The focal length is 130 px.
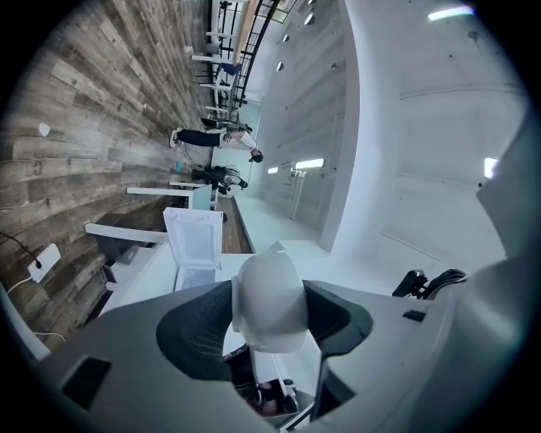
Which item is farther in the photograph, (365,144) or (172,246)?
(365,144)

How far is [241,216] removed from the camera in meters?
2.77

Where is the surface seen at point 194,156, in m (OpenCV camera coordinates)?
(-2.003, -1.605, 2.942)

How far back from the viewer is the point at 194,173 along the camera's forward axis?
2.88 meters

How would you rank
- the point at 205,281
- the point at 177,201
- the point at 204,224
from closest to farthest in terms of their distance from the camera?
the point at 204,224 < the point at 205,281 < the point at 177,201

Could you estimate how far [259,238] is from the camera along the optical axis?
6.037 feet

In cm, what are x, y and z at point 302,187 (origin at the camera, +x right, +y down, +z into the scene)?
(87.2, -77.9, 335.0)

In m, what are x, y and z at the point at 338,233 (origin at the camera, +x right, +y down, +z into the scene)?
(0.712, 0.185, 1.226)

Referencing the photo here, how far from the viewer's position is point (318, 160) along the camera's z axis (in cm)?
252.7

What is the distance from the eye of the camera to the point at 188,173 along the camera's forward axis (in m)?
2.76

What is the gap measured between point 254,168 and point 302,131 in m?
2.56

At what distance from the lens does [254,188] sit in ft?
18.46

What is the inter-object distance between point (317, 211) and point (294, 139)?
2.98 m

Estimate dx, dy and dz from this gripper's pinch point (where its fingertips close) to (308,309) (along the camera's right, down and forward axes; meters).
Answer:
(0.018, 0.010, -0.037)

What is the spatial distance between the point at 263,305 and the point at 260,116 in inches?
245.19

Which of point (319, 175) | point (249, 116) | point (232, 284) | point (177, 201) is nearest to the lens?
point (232, 284)

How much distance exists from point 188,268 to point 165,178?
70.83 inches

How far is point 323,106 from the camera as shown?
9.003 ft

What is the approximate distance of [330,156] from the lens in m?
2.55

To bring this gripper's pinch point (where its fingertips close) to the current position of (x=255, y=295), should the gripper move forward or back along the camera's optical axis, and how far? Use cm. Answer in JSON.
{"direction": "back", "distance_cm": 3.5}

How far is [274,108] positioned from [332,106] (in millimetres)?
3451

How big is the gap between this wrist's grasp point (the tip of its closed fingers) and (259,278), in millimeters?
34

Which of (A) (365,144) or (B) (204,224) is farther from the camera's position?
(A) (365,144)

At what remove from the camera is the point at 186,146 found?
2.23 m

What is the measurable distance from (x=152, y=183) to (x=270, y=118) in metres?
5.38

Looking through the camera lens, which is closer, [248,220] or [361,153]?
[361,153]

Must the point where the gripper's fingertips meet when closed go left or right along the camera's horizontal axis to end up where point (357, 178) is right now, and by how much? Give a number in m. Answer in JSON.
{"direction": "right", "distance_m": 0.886}
